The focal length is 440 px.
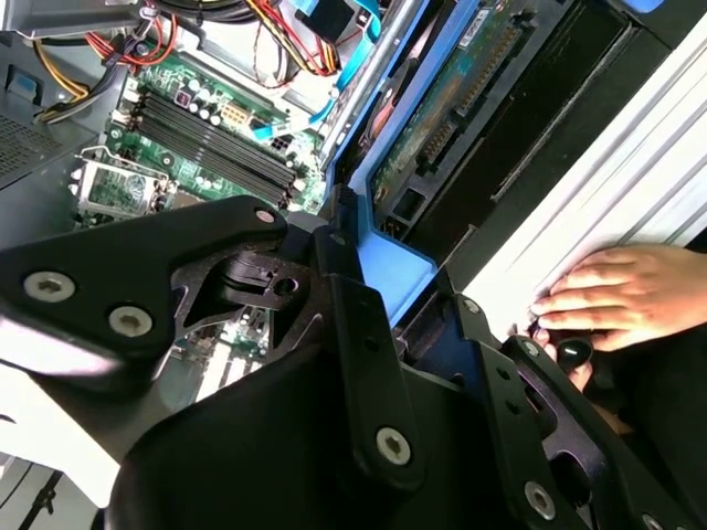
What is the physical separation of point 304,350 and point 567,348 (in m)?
0.418

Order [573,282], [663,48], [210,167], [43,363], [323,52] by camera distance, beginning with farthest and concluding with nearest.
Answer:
[573,282]
[210,167]
[323,52]
[663,48]
[43,363]

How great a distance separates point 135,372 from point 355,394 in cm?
3.4

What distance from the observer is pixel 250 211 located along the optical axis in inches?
4.21

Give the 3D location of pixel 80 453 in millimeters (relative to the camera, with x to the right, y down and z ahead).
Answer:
(-40, 28, 64)

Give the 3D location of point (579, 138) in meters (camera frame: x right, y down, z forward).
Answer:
(0.105, -0.057, 0.200)

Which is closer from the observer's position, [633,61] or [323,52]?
[633,61]

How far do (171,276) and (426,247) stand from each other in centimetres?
8.3

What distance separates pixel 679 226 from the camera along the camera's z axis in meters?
0.415

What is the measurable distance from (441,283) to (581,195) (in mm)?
327

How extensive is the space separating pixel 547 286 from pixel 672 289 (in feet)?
0.351

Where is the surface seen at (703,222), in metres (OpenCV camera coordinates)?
(0.334, -0.038, 0.412)

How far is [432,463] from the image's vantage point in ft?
0.241

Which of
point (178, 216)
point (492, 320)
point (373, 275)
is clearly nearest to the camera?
point (178, 216)

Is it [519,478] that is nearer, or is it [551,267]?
[519,478]

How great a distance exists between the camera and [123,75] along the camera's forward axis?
0.333 metres

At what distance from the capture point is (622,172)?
38.9 cm

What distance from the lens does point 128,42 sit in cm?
30.6

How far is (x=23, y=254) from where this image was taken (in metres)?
0.067

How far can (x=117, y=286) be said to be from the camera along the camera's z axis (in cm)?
7.0

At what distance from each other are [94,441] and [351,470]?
0.120 feet

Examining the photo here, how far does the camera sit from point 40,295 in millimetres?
63

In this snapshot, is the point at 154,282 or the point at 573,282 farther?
the point at 573,282
